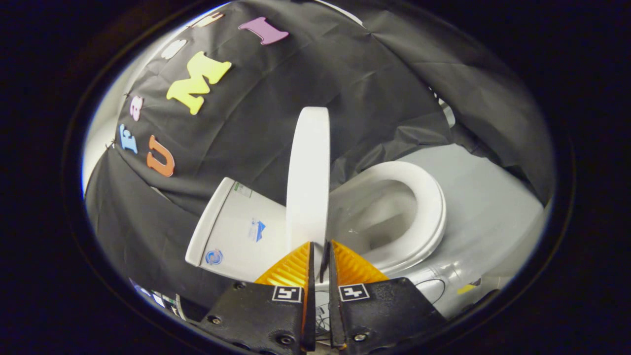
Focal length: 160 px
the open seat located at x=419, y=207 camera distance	29 centimetres.
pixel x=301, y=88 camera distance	74 centimetres.
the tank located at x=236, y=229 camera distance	39 centimetres.
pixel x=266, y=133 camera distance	87 centimetres.
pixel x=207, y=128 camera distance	72 centimetres.
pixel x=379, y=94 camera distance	77 centimetres.
